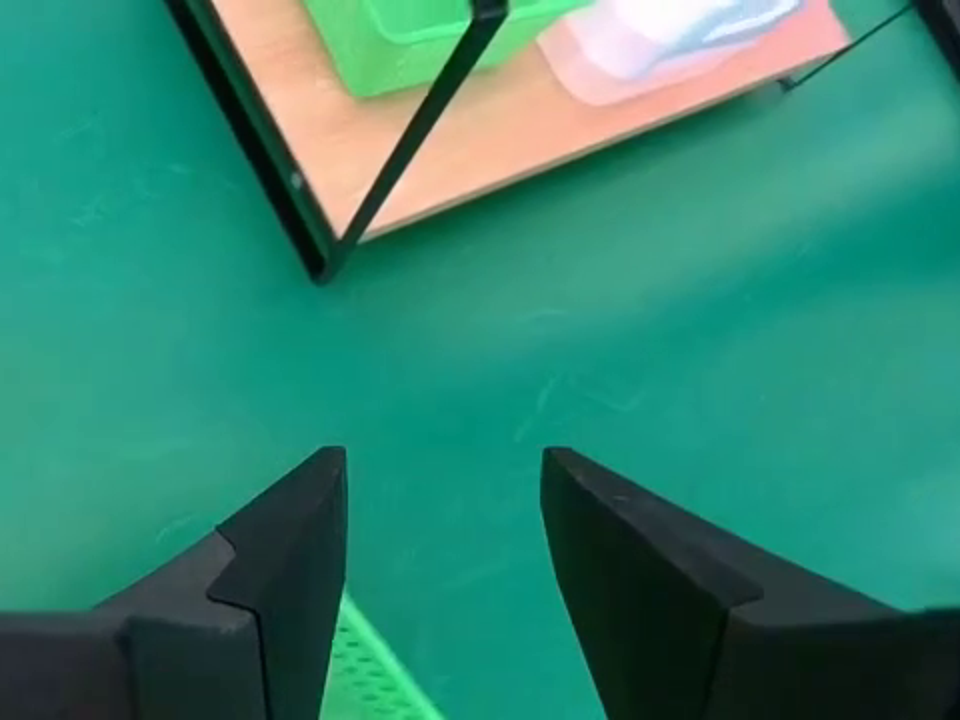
Q1. State the up/down offset of the green basket at 391,39 from the gripper's pointing line in the tool frame. I need it in cm. No need to be exact. Reply in plain English.
A1. The vertical component of the green basket at 391,39's offset from the gripper axis, in the wrist image, is 9 centimetres up.

Q2. Along the gripper's axis, how far is the green basket at 391,39 ahead of the jaws? I need it in cm. No need to be exact. Reply in plain English.
A2. The fingertips would draw level with the green basket at 391,39 after a forward move of 18 centimetres.

